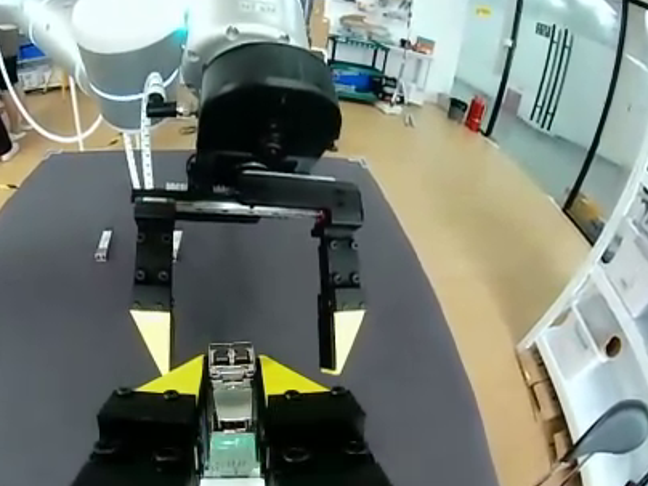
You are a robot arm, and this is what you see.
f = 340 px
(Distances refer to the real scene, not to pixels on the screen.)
Report the point-to-point distance between the spot at pixel x=108, y=421 and the spot at pixel x=419, y=182. Tell me briefly.
Answer:
They're about 2425 millimetres apart.
whats closer to the camera the spot at pixel x=133, y=470 or the spot at pixel x=419, y=182
Tell me briefly.
Answer:
The spot at pixel x=133, y=470 is closer to the camera.
How far does the camera sit from the spot at pixel x=392, y=4? Tell me briefly.
Answer:
Approximately 3236 millimetres.
